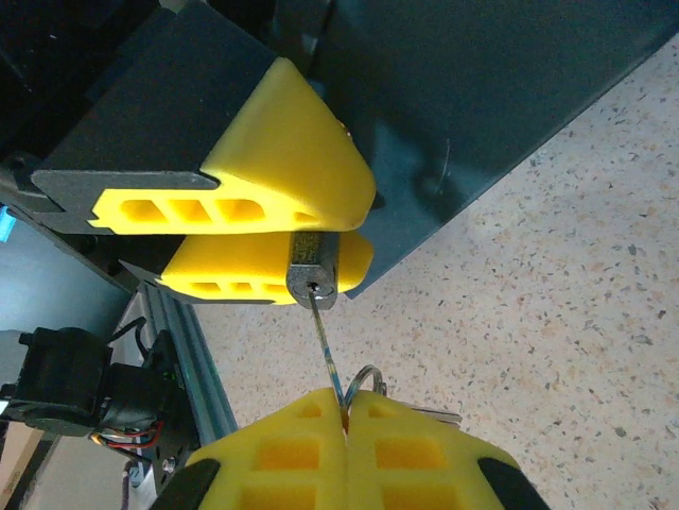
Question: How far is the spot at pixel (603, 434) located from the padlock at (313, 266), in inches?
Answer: 5.6 in

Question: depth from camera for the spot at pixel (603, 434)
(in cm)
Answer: 16.1 cm

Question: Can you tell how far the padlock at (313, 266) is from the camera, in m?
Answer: 0.099 m

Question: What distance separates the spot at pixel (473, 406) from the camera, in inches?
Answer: 8.0 in

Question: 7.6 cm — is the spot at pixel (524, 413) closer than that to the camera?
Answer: nope

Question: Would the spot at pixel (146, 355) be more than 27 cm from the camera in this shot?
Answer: yep

